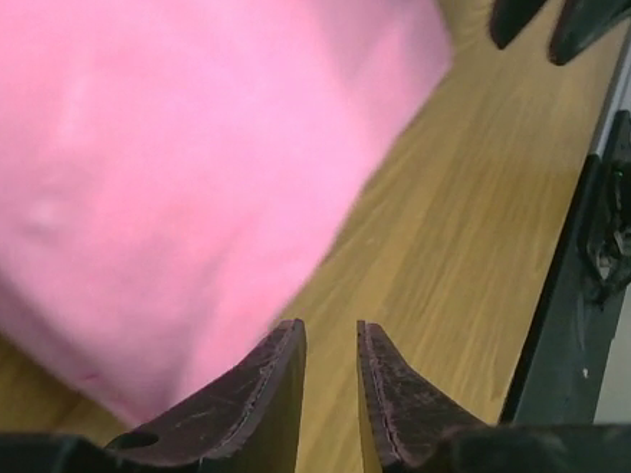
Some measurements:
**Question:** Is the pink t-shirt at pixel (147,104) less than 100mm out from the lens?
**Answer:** No.

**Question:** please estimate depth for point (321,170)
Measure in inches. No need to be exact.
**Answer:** 10in.

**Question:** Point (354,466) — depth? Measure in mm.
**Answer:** 250mm.

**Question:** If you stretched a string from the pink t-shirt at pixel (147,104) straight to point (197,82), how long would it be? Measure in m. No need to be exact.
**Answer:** 0.02m.

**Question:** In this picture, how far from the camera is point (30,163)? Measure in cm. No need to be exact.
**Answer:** 17cm.

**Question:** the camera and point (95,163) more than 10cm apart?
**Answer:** Yes.

